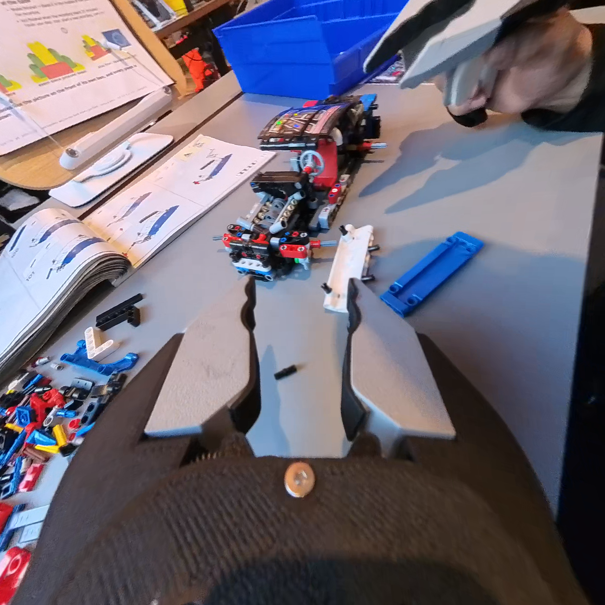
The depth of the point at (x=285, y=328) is 20 centimeters.
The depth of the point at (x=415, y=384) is 7 centimeters.
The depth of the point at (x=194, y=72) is 192 centimeters.
